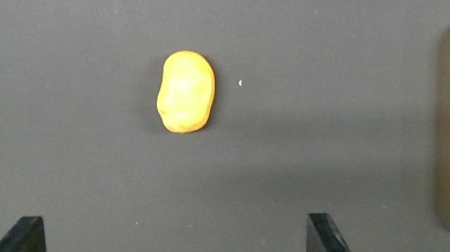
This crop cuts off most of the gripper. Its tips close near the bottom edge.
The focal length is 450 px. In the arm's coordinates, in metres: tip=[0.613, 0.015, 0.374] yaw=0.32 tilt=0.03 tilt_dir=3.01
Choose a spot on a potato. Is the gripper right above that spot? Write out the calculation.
Potato: pixel (185, 92)
Going straight down, the gripper lands at: (204, 108)
Error right in the image: about -0.021 m
Error up in the image: about 0.020 m
Image right, in the arm's axes = (cos(yaw), sin(yaw)) = (cos(0.32), sin(0.32)) = (0.949, 0.315)
Image up, in the arm's axes = (-sin(yaw), cos(yaw)) = (-0.315, 0.949)
Move = error right * image right + error up * image up = -0.021 * (0.949, 0.315) + 0.020 * (-0.315, 0.949) = (-0.026, 0.012) m
New position = tip + move = (0.613, 0.015) + (-0.026, 0.012) = (0.587, 0.027) m
Length of the move = sqrt((-0.026)^2 + 0.012^2) = 0.029 m
Lined up (within 0.02 m)? 0.029 >= 0.02, so no
